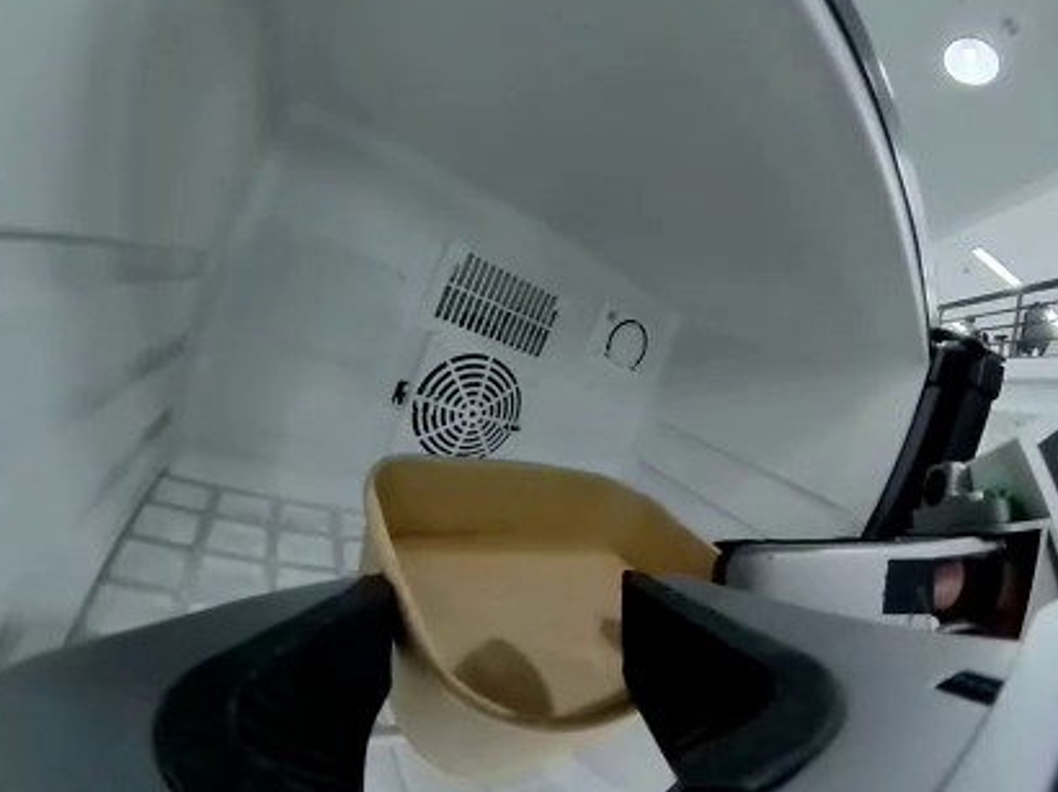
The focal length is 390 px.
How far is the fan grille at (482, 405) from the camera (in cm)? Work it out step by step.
Real span ≈ 8.0 cm
Opposite edges: (411, 405), (522, 405)
Span in pixels = 522 − 411 = 111 px
Depth = focal length × real span ÷ span in pixels = 390 × 8.0 ÷ 111 = 28.1 cm
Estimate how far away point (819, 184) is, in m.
0.100
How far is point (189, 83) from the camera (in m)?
0.073
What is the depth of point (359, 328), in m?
0.229
